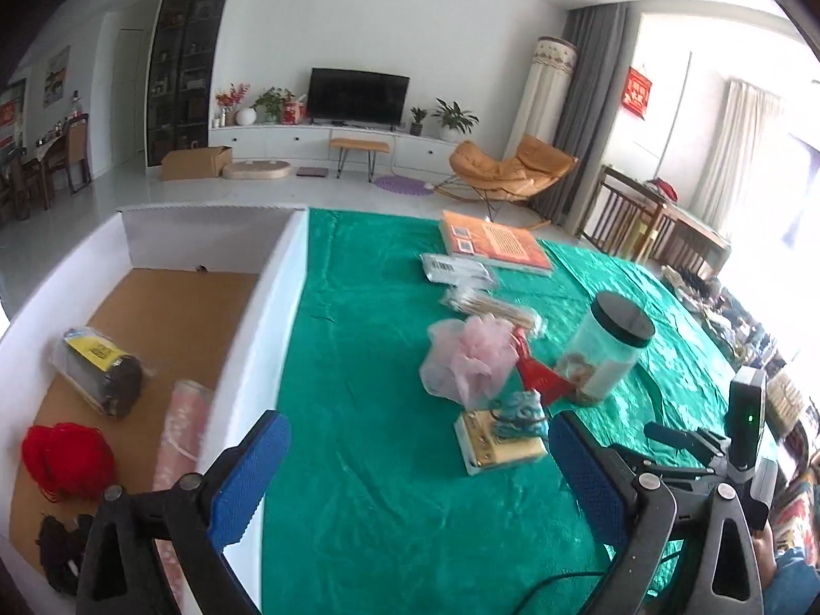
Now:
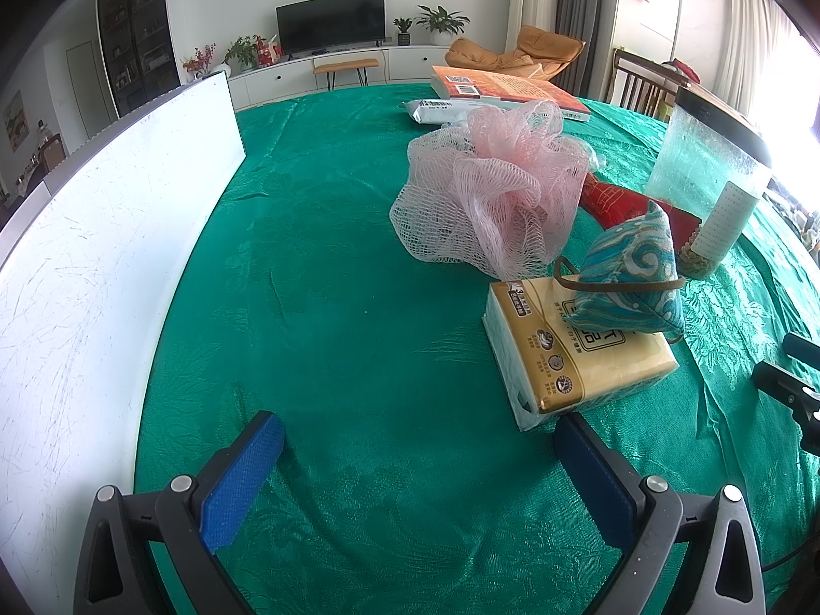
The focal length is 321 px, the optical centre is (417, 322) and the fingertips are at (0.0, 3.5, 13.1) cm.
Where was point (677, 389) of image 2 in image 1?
[549, 465]
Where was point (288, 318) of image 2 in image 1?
[359, 409]
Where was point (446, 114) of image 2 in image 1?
[449, 278]
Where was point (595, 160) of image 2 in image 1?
[538, 327]
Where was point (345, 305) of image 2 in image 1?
[390, 409]
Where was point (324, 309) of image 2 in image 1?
[379, 408]
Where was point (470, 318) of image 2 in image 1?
[449, 424]
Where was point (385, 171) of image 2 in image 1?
[408, 322]
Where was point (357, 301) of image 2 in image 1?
[393, 407]
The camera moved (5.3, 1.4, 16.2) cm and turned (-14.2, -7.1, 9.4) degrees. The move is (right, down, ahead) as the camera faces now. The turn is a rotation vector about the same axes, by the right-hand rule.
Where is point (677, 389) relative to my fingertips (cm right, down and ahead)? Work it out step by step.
In image 1: (549, 465)
Lens distortion: too large to triangulate
Depth by eye ≈ 11.8 cm
Right of the camera ≈ 12.9 cm
Down from the camera ≈ 3.3 cm
Offset = (right, down, depth) − fingertips = (12.9, 3.3, 11.8) − (0.0, 3.5, 13.1) = (12.9, -0.2, -1.3) cm
Would closing now pinch that exact spot? no
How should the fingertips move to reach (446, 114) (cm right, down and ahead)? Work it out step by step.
In image 1: (449, 278)
Lens distortion: too large to triangulate
Depth by eye ≈ 25.9 cm
Right of the camera ≈ 2.7 cm
Down from the camera ≈ -19.8 cm
Offset = (right, down, depth) − fingertips = (2.7, -19.8, 25.9) − (0.0, 3.5, 13.1) = (2.7, -23.3, 12.8) cm
Would closing now pinch that exact spot? no
